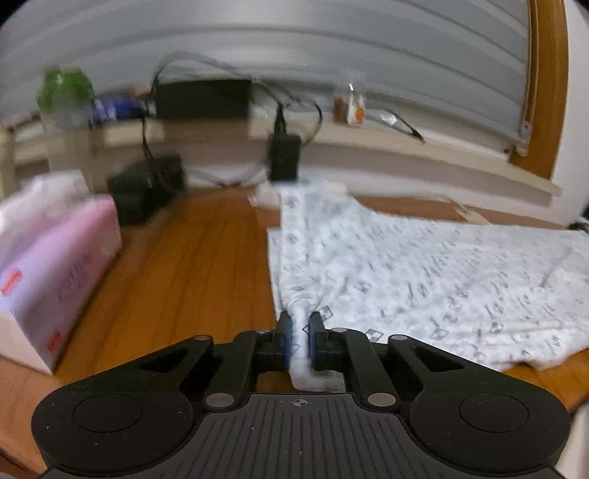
Q: What's the camera depth reading for pixel x=497, y=295? (Unit: centimetres) Just the number.
A: 22.1
Q: From where this photo was taken, how far away is pixel x=291, y=87? (Unit: centimetres) Just the number.
A: 41.2
Q: How much further away from here is pixel x=253, y=18 than pixel x=179, y=332? (Unit: centimetres) Just the number.
A: 16.4
